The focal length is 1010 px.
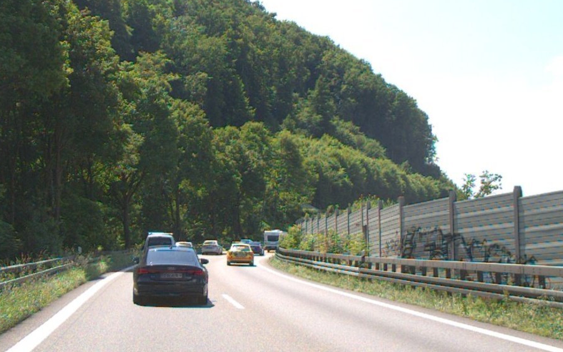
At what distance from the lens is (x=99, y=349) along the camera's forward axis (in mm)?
13957

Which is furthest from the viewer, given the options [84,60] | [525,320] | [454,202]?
[84,60]

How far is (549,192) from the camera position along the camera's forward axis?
3076 cm

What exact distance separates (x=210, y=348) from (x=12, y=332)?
382 cm

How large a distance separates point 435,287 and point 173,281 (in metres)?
8.57

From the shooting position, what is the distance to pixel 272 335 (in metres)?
16.9

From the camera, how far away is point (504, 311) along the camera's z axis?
21269 mm

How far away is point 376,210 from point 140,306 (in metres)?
23.2

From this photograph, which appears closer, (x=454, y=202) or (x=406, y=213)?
(x=454, y=202)

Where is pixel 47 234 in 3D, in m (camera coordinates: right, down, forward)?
(-10.54, 2.50, 44.68)

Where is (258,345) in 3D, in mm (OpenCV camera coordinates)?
(-343, 2453, 15253)

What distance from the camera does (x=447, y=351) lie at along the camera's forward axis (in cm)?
1481

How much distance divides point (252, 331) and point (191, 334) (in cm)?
144

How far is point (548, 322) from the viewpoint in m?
18.6

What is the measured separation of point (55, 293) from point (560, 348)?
45.6 feet

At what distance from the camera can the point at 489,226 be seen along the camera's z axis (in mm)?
34023

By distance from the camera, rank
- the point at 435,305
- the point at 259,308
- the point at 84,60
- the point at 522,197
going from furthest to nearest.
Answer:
1. the point at 84,60
2. the point at 522,197
3. the point at 435,305
4. the point at 259,308

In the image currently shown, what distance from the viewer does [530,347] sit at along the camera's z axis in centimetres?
1577

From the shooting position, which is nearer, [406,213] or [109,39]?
[406,213]

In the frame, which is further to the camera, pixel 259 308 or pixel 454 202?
pixel 454 202

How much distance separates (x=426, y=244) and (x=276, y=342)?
76.1 feet

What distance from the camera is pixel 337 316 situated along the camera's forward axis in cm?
2174

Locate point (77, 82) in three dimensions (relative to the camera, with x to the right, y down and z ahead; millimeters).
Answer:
(-11360, -4964, 55667)
